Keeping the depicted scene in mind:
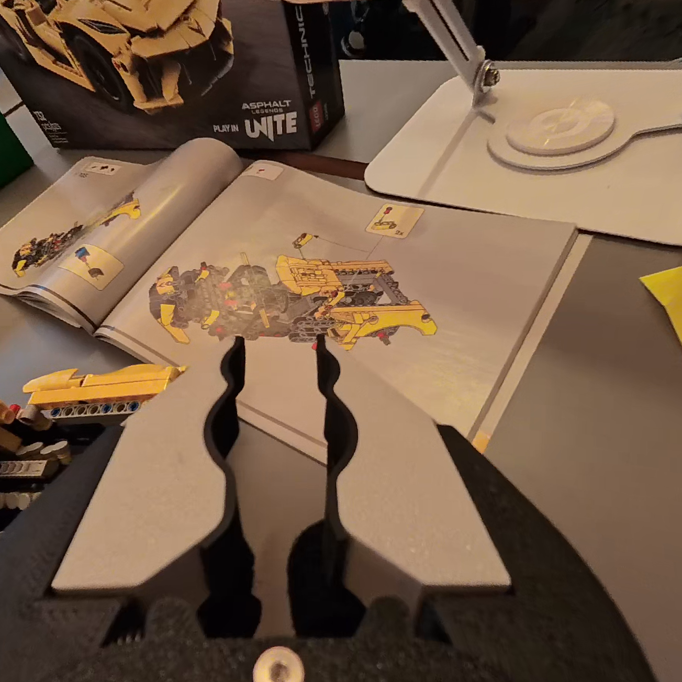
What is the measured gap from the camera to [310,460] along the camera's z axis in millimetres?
207

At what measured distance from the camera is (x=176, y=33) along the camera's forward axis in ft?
1.162

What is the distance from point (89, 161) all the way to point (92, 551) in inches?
21.47

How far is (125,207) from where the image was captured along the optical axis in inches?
12.72

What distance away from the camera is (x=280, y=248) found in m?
0.301

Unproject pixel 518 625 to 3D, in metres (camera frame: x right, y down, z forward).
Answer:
(0.024, 0.040, 0.058)

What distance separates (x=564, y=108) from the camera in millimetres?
334

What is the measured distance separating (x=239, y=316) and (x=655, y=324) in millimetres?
218

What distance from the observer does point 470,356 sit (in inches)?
9.01

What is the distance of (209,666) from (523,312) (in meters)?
0.230

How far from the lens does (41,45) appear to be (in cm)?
41.6

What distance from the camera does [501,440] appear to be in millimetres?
199

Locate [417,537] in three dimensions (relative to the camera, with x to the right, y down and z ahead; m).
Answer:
(0.012, 0.033, 0.069)

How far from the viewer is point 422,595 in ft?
0.199

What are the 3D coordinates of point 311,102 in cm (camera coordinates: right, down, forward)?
(-2.8, -19.0, 36.7)
